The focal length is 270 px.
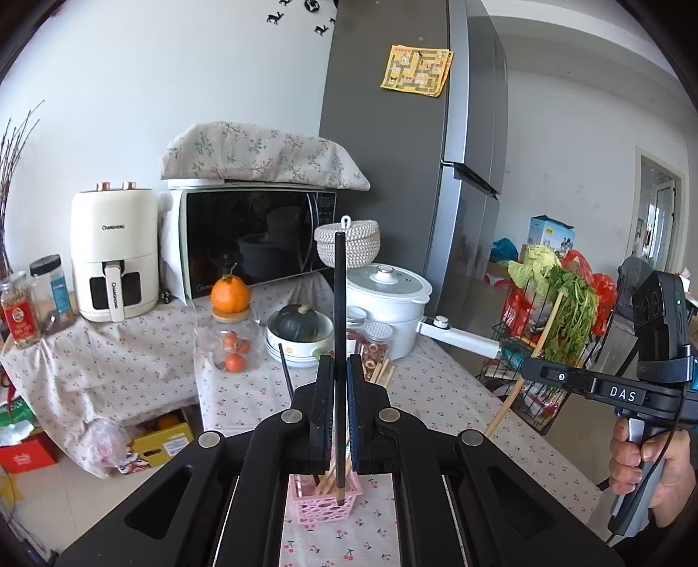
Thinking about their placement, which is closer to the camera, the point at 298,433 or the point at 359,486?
the point at 298,433

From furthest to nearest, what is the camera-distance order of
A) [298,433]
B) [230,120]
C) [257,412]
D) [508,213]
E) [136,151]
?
[508,213], [230,120], [136,151], [257,412], [298,433]

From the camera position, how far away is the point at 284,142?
0.555 metres

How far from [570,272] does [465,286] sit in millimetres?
693

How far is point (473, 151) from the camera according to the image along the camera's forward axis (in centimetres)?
70.3

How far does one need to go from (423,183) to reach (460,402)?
2.092ft

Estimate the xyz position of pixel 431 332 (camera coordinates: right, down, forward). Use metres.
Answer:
(0.213, 0.090, 0.606)

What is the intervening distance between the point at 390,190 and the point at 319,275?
378 millimetres

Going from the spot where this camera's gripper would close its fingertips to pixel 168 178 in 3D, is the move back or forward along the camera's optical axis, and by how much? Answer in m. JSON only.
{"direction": "forward", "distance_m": 0.231}

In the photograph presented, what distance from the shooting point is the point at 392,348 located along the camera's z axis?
0.606 meters

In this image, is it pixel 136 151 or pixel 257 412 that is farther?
pixel 136 151

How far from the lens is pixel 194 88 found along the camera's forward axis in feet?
1.853

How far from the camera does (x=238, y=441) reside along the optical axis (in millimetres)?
67

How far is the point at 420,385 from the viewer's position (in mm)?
562

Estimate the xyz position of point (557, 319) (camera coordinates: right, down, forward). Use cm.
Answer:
(44.5, 5.1, 41.8)

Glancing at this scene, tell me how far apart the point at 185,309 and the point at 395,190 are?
728 mm

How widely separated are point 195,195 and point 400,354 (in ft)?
1.928

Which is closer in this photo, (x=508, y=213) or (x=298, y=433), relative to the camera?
(x=298, y=433)

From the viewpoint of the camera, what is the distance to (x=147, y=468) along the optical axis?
0.475m

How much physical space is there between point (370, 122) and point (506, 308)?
767mm

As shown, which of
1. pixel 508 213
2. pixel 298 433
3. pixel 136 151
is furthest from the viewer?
pixel 508 213

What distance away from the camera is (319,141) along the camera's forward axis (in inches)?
24.98

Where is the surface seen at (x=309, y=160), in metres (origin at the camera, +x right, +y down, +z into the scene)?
(-0.083, -0.348, 0.631)

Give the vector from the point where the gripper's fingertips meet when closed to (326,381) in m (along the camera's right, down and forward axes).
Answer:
(-0.005, -0.002, -0.034)

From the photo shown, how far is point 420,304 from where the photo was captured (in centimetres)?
58.1

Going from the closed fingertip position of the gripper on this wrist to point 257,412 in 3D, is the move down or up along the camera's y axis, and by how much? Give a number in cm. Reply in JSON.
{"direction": "down", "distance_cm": 17.9}

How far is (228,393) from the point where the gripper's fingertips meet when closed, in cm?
42.8
